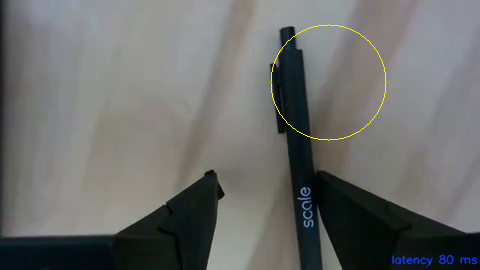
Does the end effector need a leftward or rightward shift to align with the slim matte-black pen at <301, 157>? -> right
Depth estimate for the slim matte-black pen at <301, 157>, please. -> 4.0 inches
